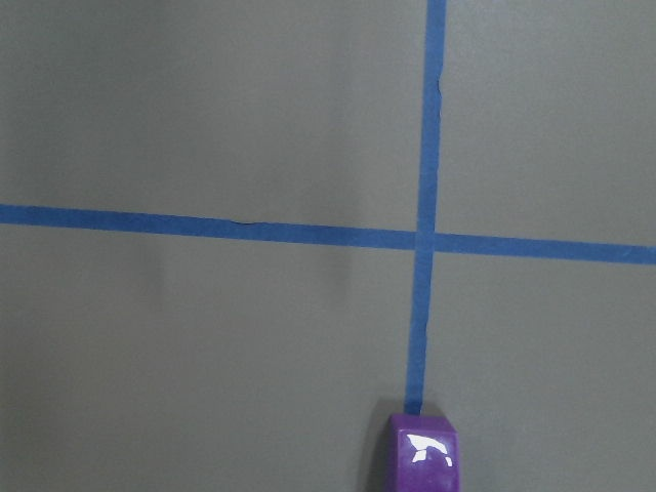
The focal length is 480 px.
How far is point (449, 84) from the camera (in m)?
0.258
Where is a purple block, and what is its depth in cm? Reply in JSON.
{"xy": [424, 461], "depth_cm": 25.6}
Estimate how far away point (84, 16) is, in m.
0.252
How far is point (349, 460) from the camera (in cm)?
25.8
